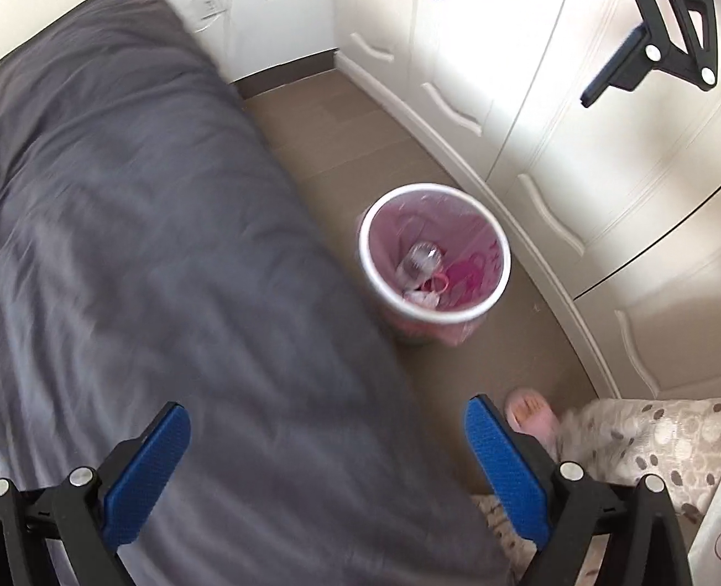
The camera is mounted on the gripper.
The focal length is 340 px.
Judging by depth only, is pixel (549, 159) nearer to the viewer than pixel (244, 39)?
Answer:
Yes.
I need to know: is pixel (245, 339) nearer the camera than pixel (582, 86) is?
Answer:
Yes.
Find the depth of pixel (450, 434).
Answer:
About 685 millimetres.
Camera-to-pixel (110, 247) range?
Answer:
I'd estimate 284 millimetres.
What depth does the camera see pixel (401, 62) at?
Answer:
Depth: 806 millimetres.
Tell me the distance between pixel (244, 39) and pixel (450, 434).
Answer:
Around 1221 millimetres, point to point.
Distance from pixel (582, 86) to pixel (401, 62)?
Answer:
Somewhere around 556 millimetres.
